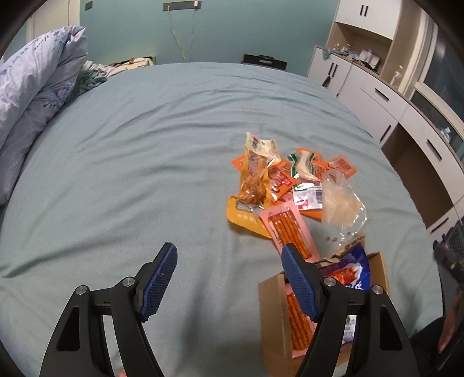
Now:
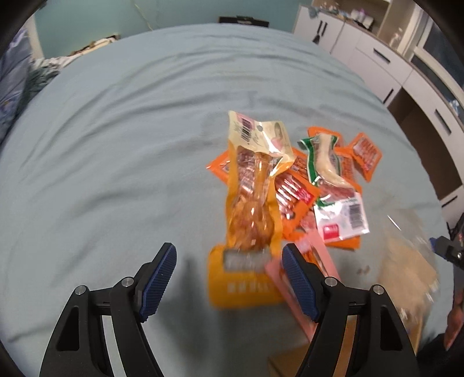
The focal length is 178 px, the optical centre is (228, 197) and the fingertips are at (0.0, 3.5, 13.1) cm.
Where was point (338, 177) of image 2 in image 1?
[310, 174]
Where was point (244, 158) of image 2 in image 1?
[252, 156]
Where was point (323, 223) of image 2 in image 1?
[297, 198]
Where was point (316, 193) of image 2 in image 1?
[294, 182]
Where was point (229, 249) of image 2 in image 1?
[239, 200]
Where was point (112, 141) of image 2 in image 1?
[170, 139]
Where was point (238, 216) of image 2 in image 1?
[246, 183]
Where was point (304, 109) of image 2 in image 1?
[296, 137]
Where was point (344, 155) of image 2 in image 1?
[319, 165]
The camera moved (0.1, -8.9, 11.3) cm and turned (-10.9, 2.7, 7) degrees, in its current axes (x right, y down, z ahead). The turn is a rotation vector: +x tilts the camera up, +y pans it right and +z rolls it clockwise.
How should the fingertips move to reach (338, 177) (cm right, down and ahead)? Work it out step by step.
Same point in image 1: (310, 174)
Lens distortion: large, but it mostly cancels out here
Without the rotation = (310, 174) rotated by (10.9, -2.7, -7) degrees = (298, 129)
Shift in y = 129 − 177 = -48 px
Pixels from centre = 129 − 197 = -68 px
Depth = (focal length × move down − pixels from centre × move ahead) / shift = (178 × (-8.9) − (-68) × 11.3) / (-48) = (-1584.2 − (-768.4)) / (-48) = -815.8 / (-48) = 17.0 cm
Right of the camera ≈ 12.3 cm
Down from the camera ≈ -2.2 cm
From the fingertips = (right, down, depth) − fingertips = (12.3, -2.2, 17.0) − (0.0, 3.5, 13.1) = (12.3, -5.7, 3.9) cm
Would closing now pinch that exact spot? no
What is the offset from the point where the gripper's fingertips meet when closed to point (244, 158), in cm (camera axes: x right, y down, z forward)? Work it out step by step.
Same point in image 1: (252, 156)
Lens distortion: small
Without the rotation = (252, 156) rotated by (10.9, -2.7, -7) degrees = (237, 116)
Shift in y = 116 − 158 = -42 px
Pixels from centre = 116 − 197 = -81 px
Depth = (focal length × move down − pixels from centre × move ahead) / shift = (178 × (-8.9) − (-81) × 11.3) / (-42) = (-1584.2 − (-915.3)) / (-42) = -668.9 / (-42) = 15.9 cm
Right of the camera = (x − centre x) × depth / focal length = (244 − 228) × 15.9 / 178 = 1.4 cm
Down from the camera = (y − centre y) × depth / focal length = (158 − 197) × 15.9 / 178 = -3.5 cm
From the fingertips = (right, down, depth) − fingertips = (1.4, -3.5, 15.9) − (0.0, 3.5, 13.1) = (1.4, -7.0, 2.8) cm
Would closing now pinch that exact spot? no
